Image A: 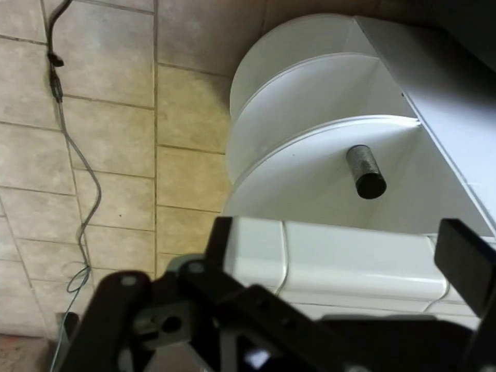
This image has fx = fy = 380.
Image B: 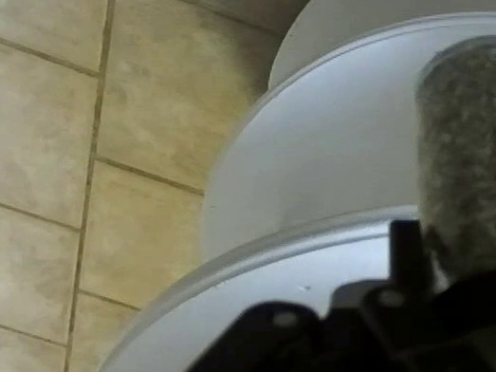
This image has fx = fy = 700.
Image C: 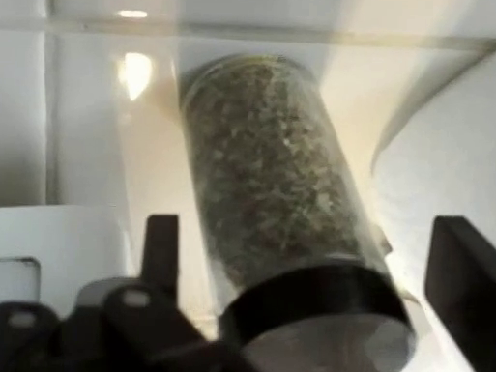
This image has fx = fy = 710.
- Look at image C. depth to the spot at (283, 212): 7 inches
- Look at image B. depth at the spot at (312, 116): 24 inches
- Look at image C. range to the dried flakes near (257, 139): 8 inches
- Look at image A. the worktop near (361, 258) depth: 15 inches
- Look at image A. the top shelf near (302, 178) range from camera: 27 inches
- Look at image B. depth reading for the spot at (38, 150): 46 inches
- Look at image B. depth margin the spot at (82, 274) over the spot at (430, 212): 46 inches
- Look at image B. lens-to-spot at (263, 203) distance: 27 inches
